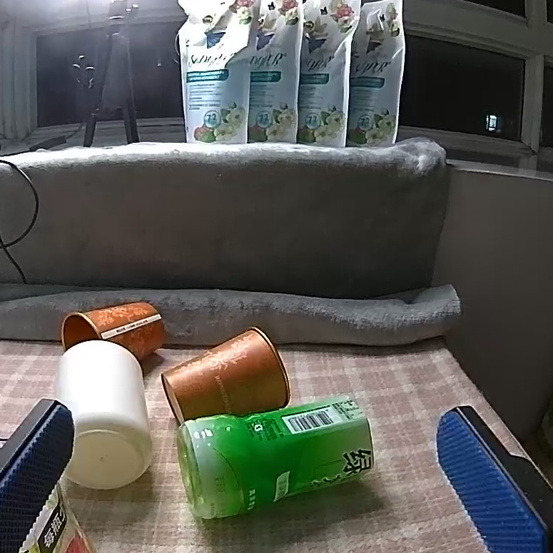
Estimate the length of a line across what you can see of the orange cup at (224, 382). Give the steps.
True size ≈ 8.9 cm
Edge pixels: (169, 402), (283, 362)
Size in the image = sqrt((283 - 169)^2 + (402 - 362)^2) = 121 px
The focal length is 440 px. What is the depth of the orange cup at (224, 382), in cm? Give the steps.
Distance from the camera = focal length * true size / size in the image = 440 * 8.9 / 121 = 32.4 cm
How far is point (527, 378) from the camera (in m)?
0.56
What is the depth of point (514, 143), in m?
1.17
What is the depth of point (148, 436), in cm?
26.4
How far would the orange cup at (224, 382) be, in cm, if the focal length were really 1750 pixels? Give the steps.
Distance from the camera = focal length * true size / size in the image = 1750 * 8.9 / 121 = 128.7 cm
